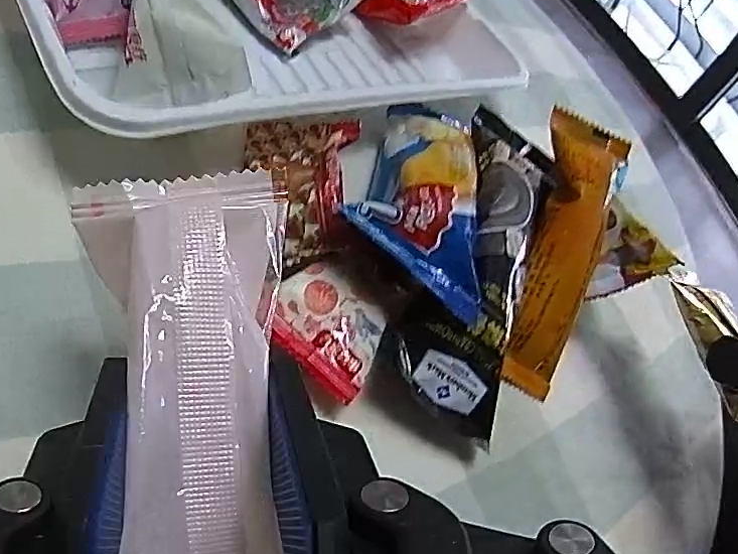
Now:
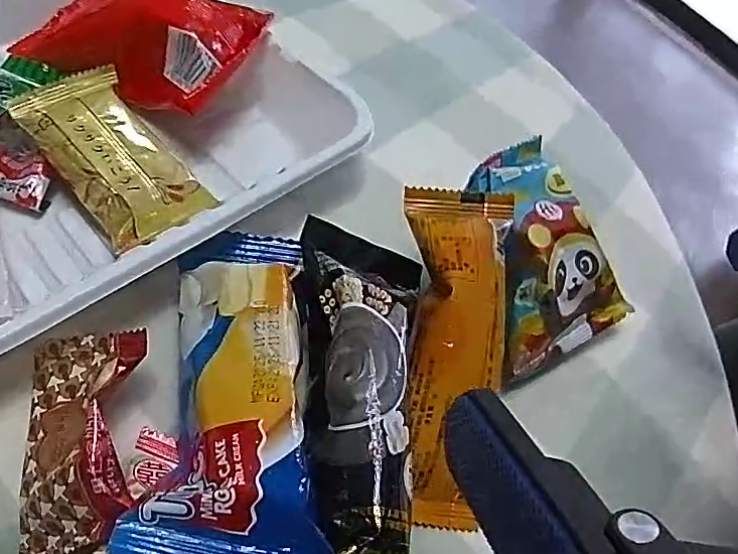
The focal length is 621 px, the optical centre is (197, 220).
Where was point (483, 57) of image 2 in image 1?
[597, 110]
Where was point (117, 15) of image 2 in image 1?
out of view
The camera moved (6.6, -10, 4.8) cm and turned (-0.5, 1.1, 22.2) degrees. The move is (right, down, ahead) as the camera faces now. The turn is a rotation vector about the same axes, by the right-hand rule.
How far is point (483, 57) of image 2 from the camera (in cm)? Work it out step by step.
Match in image 1: (597, 110)
Lens distortion: too large to triangulate
Depth by eye ≈ 39.8 cm
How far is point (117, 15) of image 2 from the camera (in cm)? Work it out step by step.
Match in image 1: out of view, so can't triangulate
Depth by eye ≈ 29.4 cm
